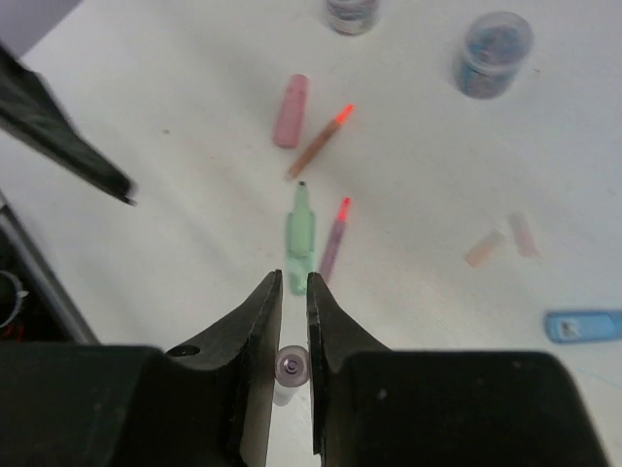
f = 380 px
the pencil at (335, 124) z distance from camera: 406 millimeters
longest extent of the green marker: 115 millimeters
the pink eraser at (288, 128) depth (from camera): 410 millimeters
